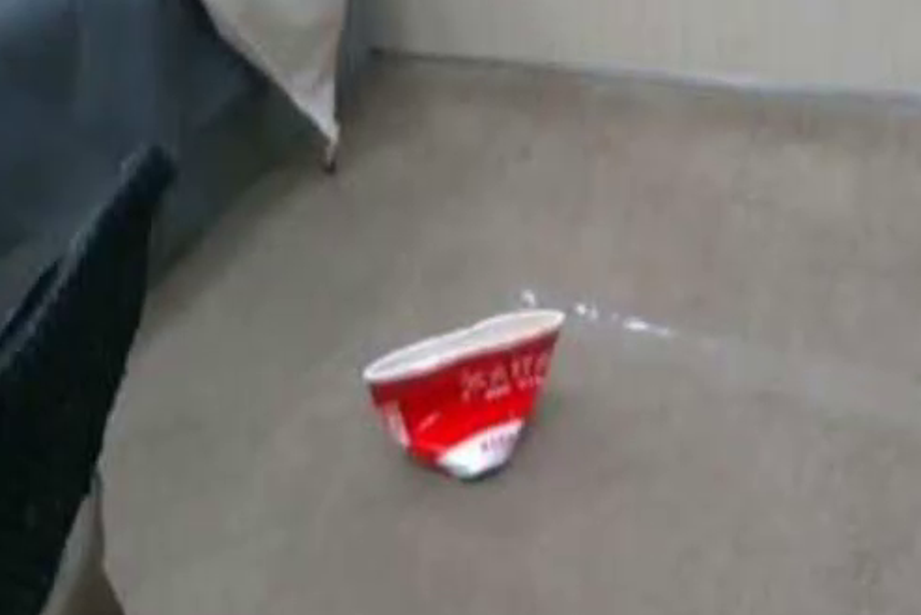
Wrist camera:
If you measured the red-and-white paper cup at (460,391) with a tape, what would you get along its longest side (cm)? Probably 12.8 centimetres.
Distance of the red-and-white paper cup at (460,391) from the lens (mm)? About 714 millimetres.
